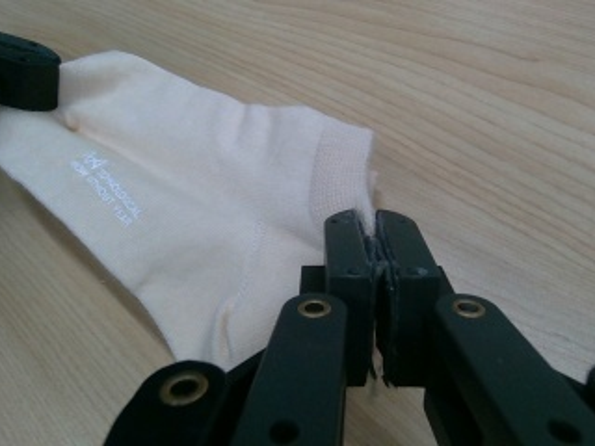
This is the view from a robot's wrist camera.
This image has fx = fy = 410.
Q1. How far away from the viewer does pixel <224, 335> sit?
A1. around 9.9 cm

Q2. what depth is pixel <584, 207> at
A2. around 13.3 cm

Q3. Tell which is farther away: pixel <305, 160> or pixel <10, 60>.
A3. pixel <10, 60>

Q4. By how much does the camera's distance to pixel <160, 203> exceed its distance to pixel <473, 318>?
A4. around 7.0 cm

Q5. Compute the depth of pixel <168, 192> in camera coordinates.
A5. around 14.2 cm

